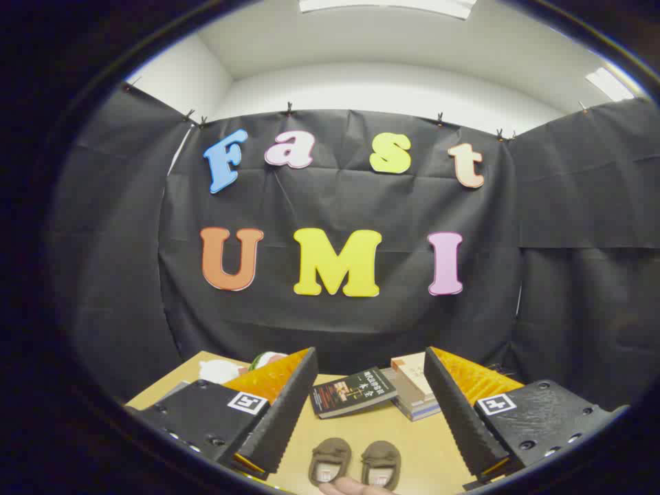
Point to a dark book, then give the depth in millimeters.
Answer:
(354, 392), 537 millimeters

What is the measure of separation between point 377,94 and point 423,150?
1.996 ft

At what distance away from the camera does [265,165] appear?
1.036 m

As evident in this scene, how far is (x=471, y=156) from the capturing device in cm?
94.8

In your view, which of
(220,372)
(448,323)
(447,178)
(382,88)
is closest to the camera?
(220,372)

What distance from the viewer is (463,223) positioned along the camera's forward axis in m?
0.890

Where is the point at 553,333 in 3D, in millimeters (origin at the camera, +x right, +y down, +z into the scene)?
(912, 437, 495)

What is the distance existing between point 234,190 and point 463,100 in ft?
5.281

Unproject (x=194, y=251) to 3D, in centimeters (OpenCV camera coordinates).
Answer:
(-71.5, 2.1, 99.3)

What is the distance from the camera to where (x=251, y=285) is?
949 mm

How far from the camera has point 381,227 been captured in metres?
0.943

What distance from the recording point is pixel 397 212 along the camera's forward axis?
95.1cm

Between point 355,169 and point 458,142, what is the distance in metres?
0.642

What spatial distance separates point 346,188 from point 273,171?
1.256ft

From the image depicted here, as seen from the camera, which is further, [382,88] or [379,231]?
[382,88]

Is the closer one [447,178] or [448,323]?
[448,323]

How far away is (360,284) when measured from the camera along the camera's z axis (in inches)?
35.68

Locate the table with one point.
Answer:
[408,441]

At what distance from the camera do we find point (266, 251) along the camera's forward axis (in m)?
0.968
